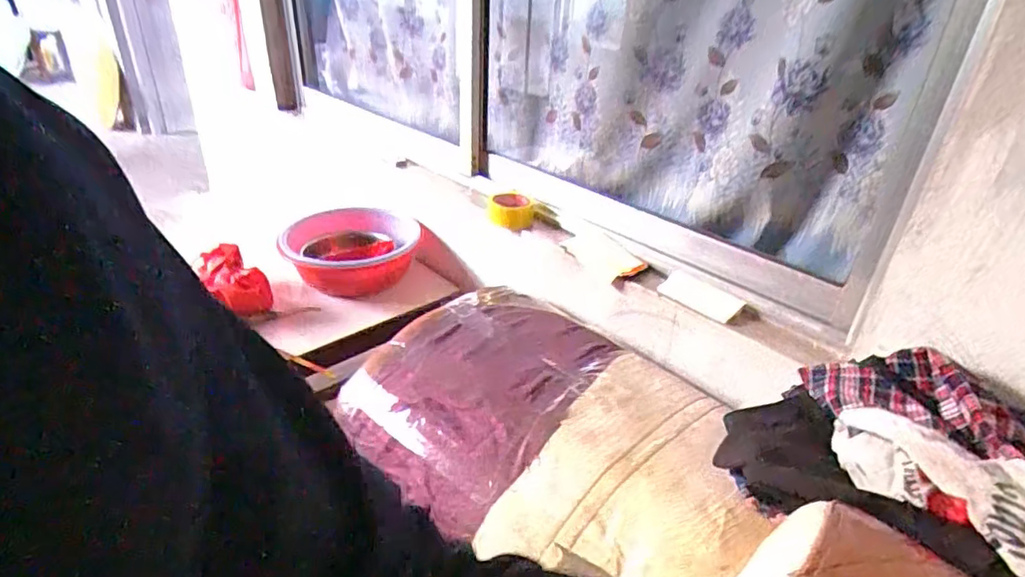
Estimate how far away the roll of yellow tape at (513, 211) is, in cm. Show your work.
Endpoints: (487, 210), (535, 211)
Actual size ~ 11.1 cm
Size in pixels = sqrt((535 - 487)**2 + (211 - 210)**2) = 48 px
Focal length ~ 570 px
Distance = focal length * actual size / size in pixels = 570 * 11.1 / 48 = 131.8 cm
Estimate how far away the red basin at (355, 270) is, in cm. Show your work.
Endpoints: (276, 248), (417, 248)
Actual size ~ 38.2 cm
Size in pixels = 417 - 276 = 141 px
Distance = focal length * actual size / size in pixels = 570 * 38.2 / 141 = 154.4 cm
